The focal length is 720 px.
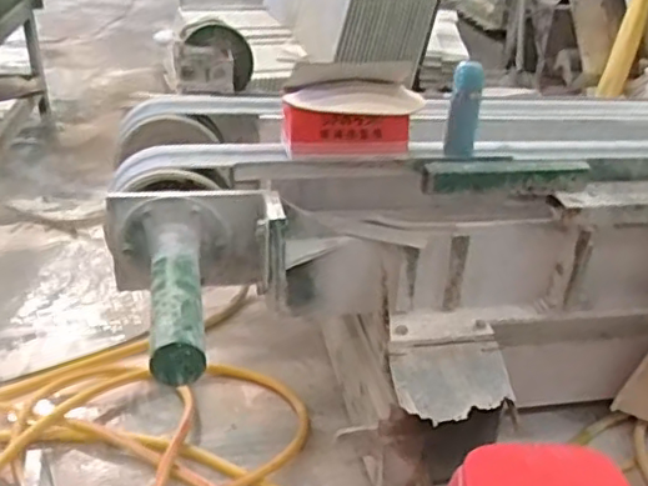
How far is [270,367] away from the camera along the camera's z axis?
233.6 centimetres

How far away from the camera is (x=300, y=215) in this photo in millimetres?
1542

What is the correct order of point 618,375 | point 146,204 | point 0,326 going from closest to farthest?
1. point 146,204
2. point 618,375
3. point 0,326

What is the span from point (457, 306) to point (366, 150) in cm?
46.0

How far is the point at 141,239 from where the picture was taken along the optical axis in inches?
58.28

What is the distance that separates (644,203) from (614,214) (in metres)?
0.067

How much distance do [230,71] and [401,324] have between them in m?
0.821

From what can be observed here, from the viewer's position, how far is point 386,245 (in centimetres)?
159.6

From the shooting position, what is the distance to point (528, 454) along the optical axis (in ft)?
3.898

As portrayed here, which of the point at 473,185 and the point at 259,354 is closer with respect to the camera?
the point at 473,185

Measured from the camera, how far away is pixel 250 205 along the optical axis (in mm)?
1480

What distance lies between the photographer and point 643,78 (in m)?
2.125

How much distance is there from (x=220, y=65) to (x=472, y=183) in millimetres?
777

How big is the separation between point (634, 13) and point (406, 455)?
4.781ft

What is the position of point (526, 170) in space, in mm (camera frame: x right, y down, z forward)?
(440, -154, 1573)

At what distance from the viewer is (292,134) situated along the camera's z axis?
57.90 inches

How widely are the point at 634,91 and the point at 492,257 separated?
839mm

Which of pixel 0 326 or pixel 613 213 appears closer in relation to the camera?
pixel 613 213

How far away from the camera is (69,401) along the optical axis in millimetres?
1986

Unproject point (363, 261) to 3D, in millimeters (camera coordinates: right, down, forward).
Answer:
(91, 45, 1617)

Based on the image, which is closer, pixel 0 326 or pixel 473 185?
pixel 473 185

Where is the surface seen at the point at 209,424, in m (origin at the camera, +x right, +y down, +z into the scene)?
(-0.314, 0.499, 1.966)

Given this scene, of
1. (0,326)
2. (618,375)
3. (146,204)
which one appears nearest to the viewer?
(146,204)
